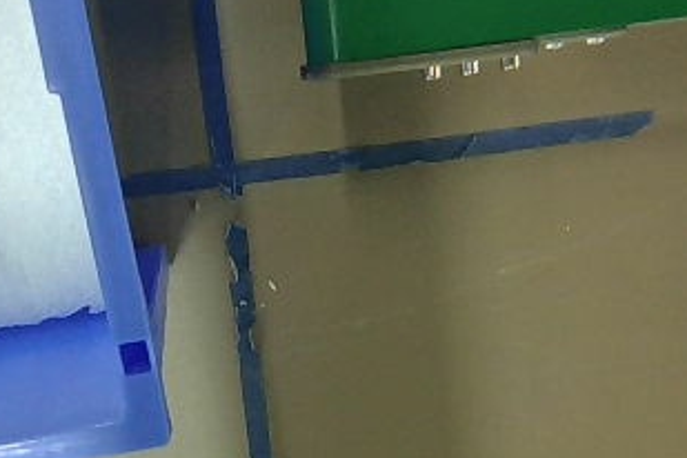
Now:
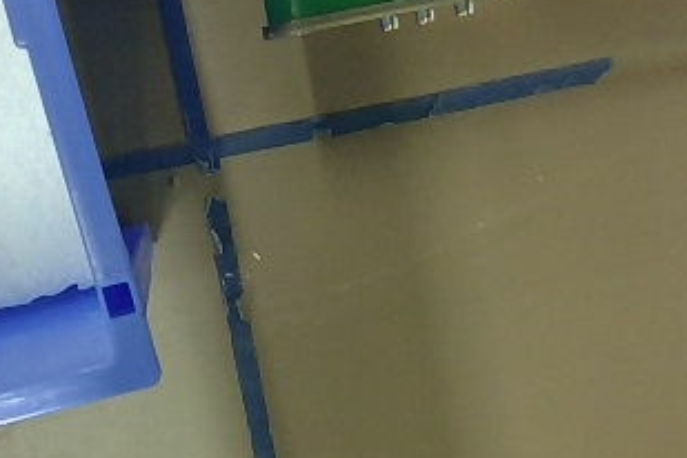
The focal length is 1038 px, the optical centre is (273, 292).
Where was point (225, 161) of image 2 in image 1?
[249, 187]
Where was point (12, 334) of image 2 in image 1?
[20, 361]
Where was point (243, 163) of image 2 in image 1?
[267, 191]
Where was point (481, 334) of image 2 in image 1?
[494, 381]
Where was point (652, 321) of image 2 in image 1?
[668, 380]
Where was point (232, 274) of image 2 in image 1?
[246, 302]
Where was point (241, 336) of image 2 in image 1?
[250, 366]
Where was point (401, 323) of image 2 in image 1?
[414, 364]
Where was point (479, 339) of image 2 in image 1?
[491, 385]
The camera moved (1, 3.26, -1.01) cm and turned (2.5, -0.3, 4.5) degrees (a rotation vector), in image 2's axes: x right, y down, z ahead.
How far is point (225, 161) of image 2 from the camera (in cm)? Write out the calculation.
Match in image 1: (249, 187)
Lens distortion: small
Without the rotation = (249, 187) rotated by (-2.5, 0.3, -4.5) degrees = (248, 235)
Shift in y = 235 - 161 = 74 px
Pixels from centre = 235 - 292 = -57 px
Depth = (focal length * move down - pixels from centre * move ahead) / shift = (1038 * 3.26 - (-57) * (-1.01)) / 74 = (3383.88 - 57.57) / 74 = 3326.31 / 74 = 45.0 cm
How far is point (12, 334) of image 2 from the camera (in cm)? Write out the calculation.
Match in image 1: (20, 361)
Lens distortion: small
Without the rotation = (20, 361) rotated by (-2.5, 0.3, -4.5) degrees = (33, 426)
Shift in y = 426 - 334 = 92 px
Pixels from centre = 426 - 292 = 134 px
Depth = (focal length * move down - pixels from centre * move ahead) / shift = (1038 * 3.26 - 134 * (-1.01)) / 92 = (3383.88 - (-135.34)) / 92 = 3519.22 / 92 = 38.3 cm
